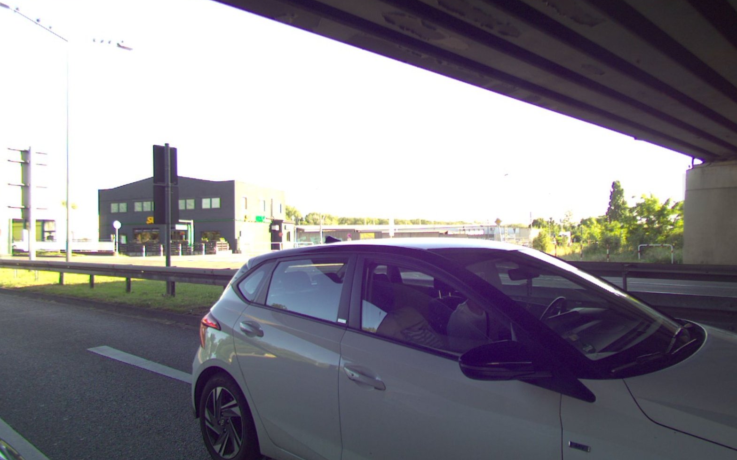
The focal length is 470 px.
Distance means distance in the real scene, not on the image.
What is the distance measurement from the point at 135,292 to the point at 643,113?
15.0 metres

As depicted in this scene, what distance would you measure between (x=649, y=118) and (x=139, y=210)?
50889mm

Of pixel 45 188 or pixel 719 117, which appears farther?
pixel 45 188

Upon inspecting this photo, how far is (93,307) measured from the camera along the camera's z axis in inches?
409

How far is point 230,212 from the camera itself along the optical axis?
48310 mm

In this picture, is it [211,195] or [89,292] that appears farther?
[211,195]

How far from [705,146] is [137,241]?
5834cm

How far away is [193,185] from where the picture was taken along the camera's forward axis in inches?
1968

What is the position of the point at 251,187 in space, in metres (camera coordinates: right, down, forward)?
(-12.61, -4.54, 51.31)

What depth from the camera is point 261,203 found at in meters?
53.5

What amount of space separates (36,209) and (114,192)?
34.4 metres

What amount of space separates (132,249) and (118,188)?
6.89 metres

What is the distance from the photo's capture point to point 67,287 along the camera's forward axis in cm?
1393

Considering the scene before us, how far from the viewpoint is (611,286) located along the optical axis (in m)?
2.65

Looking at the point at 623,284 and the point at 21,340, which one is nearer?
the point at 623,284

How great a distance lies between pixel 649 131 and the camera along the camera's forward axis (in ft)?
55.7

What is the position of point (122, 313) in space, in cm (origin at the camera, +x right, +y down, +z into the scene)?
(-491, 162, 958)

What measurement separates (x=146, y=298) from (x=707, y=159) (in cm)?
2348

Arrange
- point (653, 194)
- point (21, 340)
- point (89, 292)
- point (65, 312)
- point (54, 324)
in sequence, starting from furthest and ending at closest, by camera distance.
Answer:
1. point (653, 194)
2. point (89, 292)
3. point (65, 312)
4. point (54, 324)
5. point (21, 340)

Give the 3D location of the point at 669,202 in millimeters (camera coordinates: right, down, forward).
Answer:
(31142, -2783, 47560)

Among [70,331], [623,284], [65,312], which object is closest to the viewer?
[623,284]

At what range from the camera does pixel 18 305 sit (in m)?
11.6

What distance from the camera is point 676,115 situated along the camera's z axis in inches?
544
